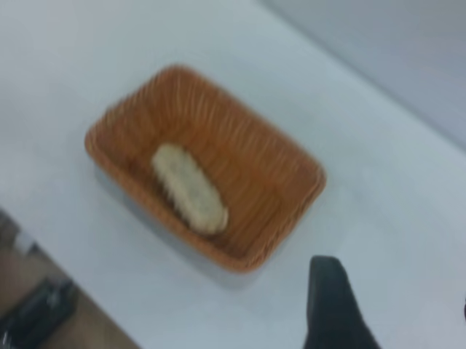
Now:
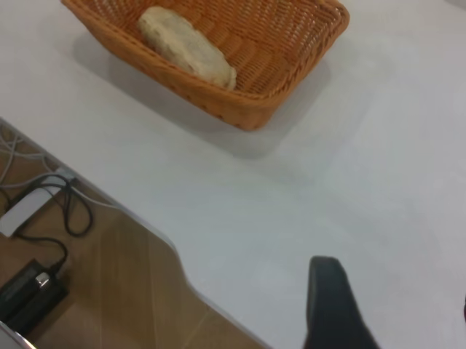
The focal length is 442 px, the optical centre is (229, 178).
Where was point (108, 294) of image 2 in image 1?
hidden
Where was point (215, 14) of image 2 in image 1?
[217, 144]
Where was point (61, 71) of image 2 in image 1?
[83, 195]
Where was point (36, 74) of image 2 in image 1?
[62, 197]
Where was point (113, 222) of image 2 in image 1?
hidden
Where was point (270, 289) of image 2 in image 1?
out of view
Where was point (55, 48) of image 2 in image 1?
[79, 171]
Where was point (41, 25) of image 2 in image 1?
[69, 146]
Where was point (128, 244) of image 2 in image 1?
hidden
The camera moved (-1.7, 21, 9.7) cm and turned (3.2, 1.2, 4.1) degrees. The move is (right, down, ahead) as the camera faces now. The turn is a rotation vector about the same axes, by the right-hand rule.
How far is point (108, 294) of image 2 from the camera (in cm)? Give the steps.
In image 1: hidden, so can't triangulate
Estimated depth ≈ 134.0 cm
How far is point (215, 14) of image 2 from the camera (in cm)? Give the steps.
In image 1: (217, 144)
Lens distortion: small
With the camera's turn undone = (217, 144) rotated by (-3.2, -1.2, -4.1) degrees = (206, 170)
Disparity in y = 170 - 14 = 156 px
Pixels from centre = 170 - 178 = -8 px
Depth = (focal length * move down - pixels from centre * move ahead) / disparity = (442 * 21 - (-8) * 9.7) / 156 = (9282 - (-77.6)) / 156 = 9359.6 / 156 = 60.0 cm
